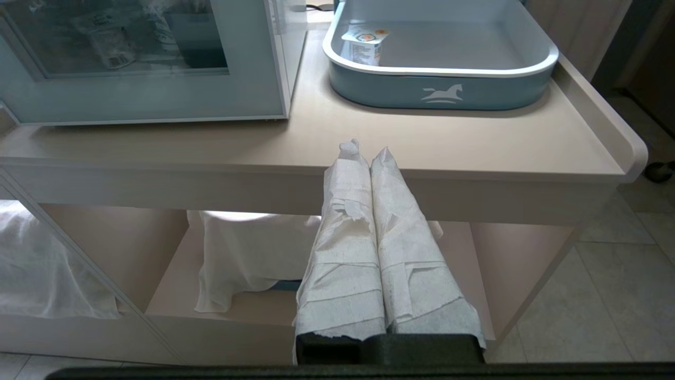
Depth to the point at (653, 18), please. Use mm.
I'd say 1795 mm.

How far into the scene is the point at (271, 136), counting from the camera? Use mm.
About 451 mm.

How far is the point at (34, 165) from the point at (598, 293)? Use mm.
Approximately 1613 mm.

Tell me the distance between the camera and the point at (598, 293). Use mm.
Its depth is about 1230 mm.

